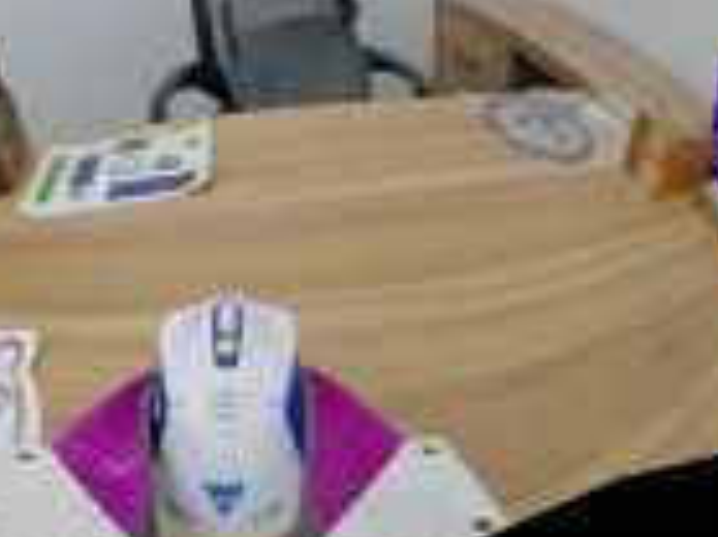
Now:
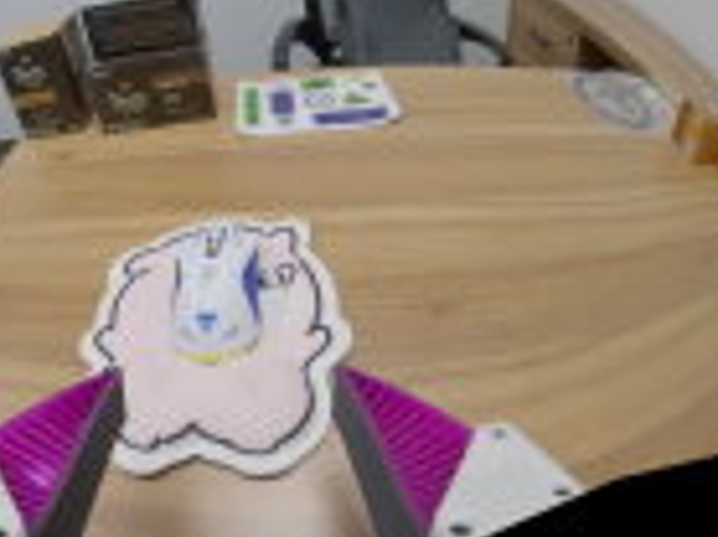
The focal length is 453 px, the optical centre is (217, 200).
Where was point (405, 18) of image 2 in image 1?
[302, 52]
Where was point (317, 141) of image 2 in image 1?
[99, 221]
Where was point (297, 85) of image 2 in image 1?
[110, 148]
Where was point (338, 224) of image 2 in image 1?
[78, 337]
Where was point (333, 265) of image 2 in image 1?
[46, 394]
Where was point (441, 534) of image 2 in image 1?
on the gripper
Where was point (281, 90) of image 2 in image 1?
[92, 155]
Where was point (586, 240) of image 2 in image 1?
[451, 358]
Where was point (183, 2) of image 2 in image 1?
out of view
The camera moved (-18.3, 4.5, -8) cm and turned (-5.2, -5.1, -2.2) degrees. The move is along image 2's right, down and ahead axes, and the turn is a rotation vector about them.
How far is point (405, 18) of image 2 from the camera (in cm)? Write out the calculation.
In image 1: (302, 52)
Lens distortion: too large to triangulate
Depth by eye ≈ 102.7 cm
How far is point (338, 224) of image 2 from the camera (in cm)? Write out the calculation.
In image 1: (78, 337)
Lens distortion: too large to triangulate
Depth by eye ≈ 39.2 cm
